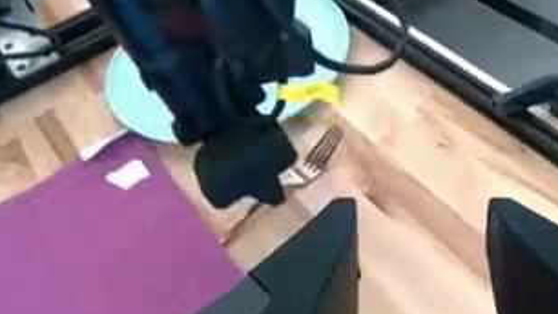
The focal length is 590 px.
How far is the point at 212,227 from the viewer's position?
20.76 inches

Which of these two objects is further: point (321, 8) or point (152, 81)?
point (321, 8)

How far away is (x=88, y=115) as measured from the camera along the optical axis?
2.165ft

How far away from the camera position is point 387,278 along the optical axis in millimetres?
455

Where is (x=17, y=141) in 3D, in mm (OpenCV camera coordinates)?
(-266, -17, 659)

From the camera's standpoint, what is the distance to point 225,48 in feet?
1.11

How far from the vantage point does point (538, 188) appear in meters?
0.47

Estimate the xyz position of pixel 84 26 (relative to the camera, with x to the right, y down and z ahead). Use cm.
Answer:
(-22.8, -15.7, 74.2)

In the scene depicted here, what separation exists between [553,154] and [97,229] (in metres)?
0.40

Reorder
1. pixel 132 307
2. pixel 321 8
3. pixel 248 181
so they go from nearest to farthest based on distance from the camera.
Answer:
1. pixel 248 181
2. pixel 132 307
3. pixel 321 8

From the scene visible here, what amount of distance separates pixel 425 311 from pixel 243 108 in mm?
197

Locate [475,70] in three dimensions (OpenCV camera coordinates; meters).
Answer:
(0.193, -0.085, 0.559)

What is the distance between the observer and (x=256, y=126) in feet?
1.27

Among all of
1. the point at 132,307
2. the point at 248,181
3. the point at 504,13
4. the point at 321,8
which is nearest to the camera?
the point at 248,181

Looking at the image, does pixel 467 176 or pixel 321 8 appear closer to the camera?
pixel 467 176

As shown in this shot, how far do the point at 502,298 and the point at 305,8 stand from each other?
623mm

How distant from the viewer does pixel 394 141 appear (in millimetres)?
543

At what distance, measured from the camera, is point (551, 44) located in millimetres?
1760

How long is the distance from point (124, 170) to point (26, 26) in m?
0.27

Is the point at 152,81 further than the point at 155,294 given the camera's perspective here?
No

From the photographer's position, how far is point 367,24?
653 mm

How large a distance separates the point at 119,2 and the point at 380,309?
0.903 ft

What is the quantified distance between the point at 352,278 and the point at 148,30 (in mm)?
309
